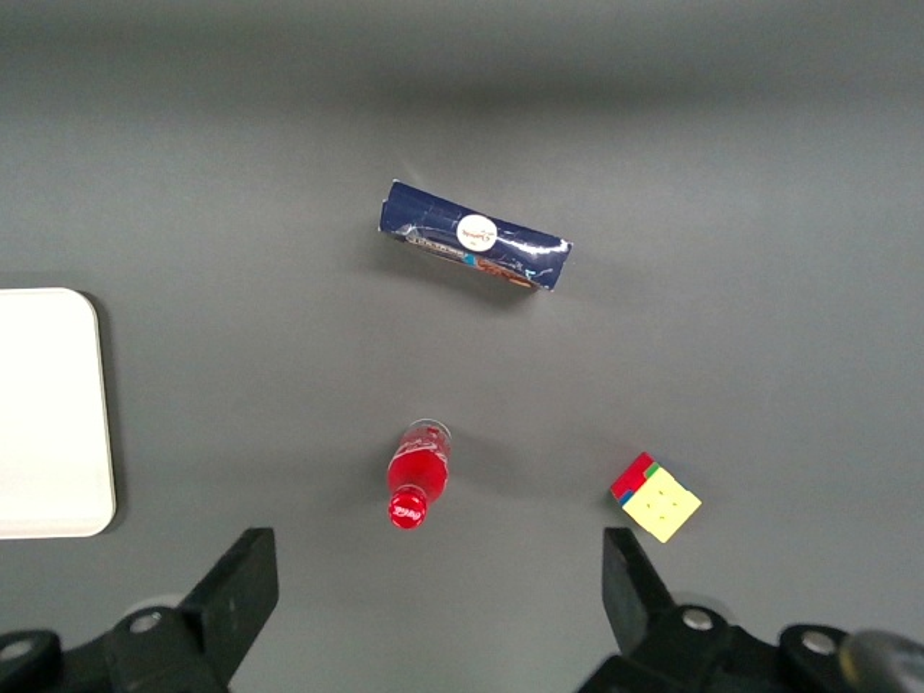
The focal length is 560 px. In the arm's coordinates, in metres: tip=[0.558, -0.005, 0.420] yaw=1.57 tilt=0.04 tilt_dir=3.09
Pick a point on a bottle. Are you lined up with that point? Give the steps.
Bottle: at (419, 468)
Going straight down, the gripper lands at: (461, 361)
Gap right in the picture ≈ -0.034 m
Gap up in the picture ≈ -0.073 m
Picture right, in the arm's axes = (cos(yaw), sin(yaw)) = (cos(1.57), sin(1.57)) = (0.001, 1.000)
Picture up, in the arm's axes = (-sin(yaw), cos(yaw)) = (-1.000, 0.001)
Move = gap right * picture right + gap up * picture up = -0.034 * (0.001, 1.000) + (-0.073) * (-1.000, 0.001) = (0.073, -0.034) m
Target = tip + move = (0.558, -0.005) + (0.073, -0.034) = (0.631, -0.039) m
Distance to move = sqrt(0.073^2 + (-0.034)^2) = 0.081 m
Lined up (within 0.02 m)? 0.081 >= 0.02, so no
